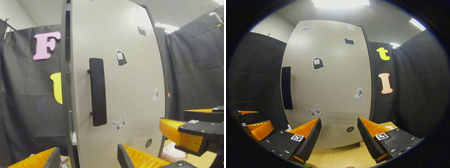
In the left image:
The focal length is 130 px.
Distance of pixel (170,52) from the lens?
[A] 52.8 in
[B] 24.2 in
A
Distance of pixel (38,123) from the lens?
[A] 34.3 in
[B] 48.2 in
A
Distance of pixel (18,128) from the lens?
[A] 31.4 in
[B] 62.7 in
A
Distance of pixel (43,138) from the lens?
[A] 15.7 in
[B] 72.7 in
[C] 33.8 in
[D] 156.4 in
C
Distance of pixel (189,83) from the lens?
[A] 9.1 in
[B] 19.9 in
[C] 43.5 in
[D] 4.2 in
C
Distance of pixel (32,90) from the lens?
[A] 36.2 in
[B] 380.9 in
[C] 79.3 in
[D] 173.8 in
A
